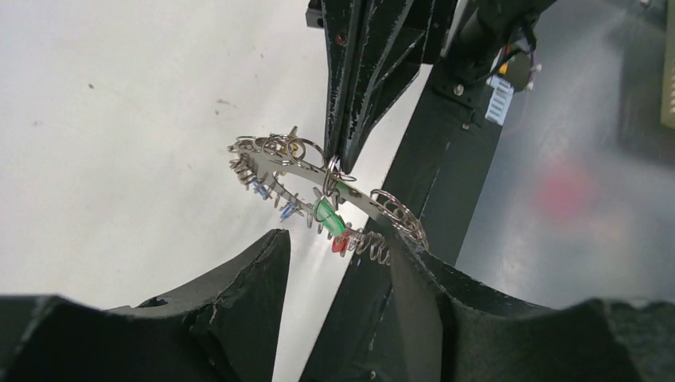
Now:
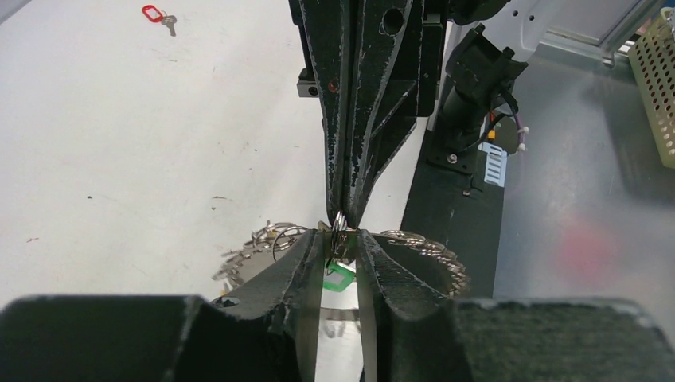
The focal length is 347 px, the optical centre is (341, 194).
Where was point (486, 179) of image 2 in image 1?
[487, 115]
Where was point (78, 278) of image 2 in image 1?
[87, 166]
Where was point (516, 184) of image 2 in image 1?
[516, 123]
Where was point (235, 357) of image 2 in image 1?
on the gripper
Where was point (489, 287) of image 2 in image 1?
[468, 217]
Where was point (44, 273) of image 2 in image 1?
[53, 158]
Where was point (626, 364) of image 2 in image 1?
on the gripper
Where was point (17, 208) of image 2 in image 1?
[17, 90]
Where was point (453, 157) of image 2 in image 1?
[459, 89]
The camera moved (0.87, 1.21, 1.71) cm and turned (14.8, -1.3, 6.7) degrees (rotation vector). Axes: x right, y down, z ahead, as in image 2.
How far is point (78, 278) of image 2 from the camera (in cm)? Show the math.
Match in image 1: (87, 166)
Lens distortion: small
With the camera's turn undone = (87, 166) rotated by (-14.8, 1.3, -6.7) degrees = (97, 286)
Shift in x = 97 - 78 = 19 px
Pixels from centre = 97 - 341 = -244 px
Depth = (focal length * move right - pixels from centre * move ahead) / shift = (347 * 0.87 - (-244) * 1.71) / 19 = (301.89 - (-417.24)) / 19 = 719.13 / 19 = 37.8 cm
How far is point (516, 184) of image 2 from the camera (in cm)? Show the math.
Match in image 1: (516, 123)
Lens distortion: small
With the camera's turn undone = (516, 123) rotated by (-14.8, 1.3, -6.7) degrees = (517, 193)
Shift in y = 193 - 184 = 9 px, too small to triangulate
Depth ~ 49.0 cm
